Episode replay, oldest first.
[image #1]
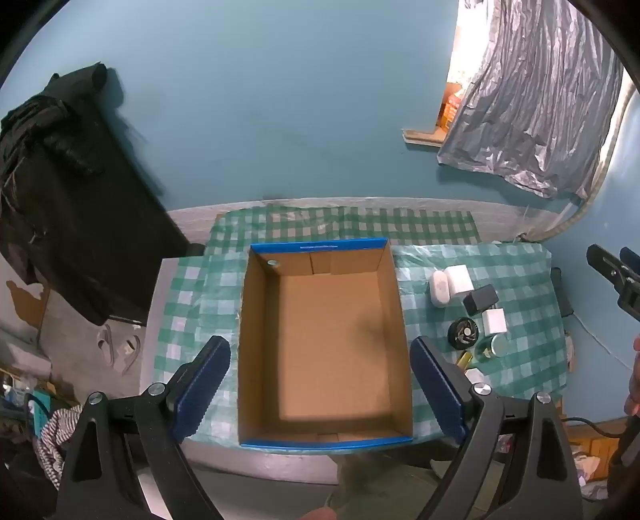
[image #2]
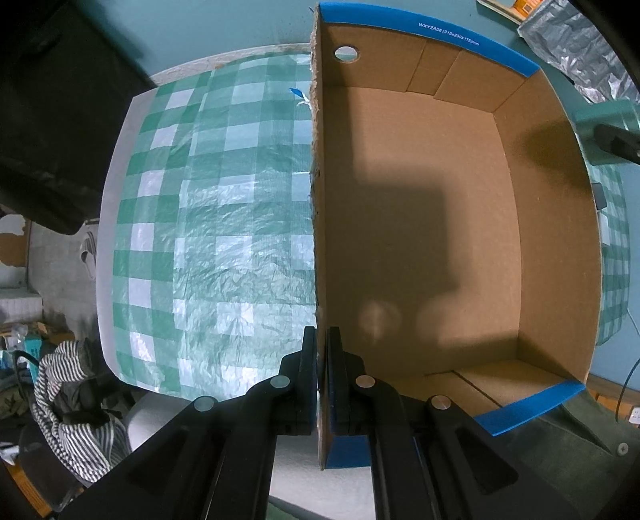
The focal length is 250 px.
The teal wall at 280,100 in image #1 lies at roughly 0.583 metres from the camera.
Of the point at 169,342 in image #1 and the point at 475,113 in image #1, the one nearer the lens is the point at 169,342 in image #1.
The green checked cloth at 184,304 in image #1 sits 0.462 metres from the camera.
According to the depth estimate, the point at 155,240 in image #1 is 0.909 metres from the camera.
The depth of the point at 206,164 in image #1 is 0.783 metres.
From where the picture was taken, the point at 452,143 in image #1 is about 0.615 metres away.
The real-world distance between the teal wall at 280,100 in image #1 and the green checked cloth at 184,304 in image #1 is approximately 0.604 metres.
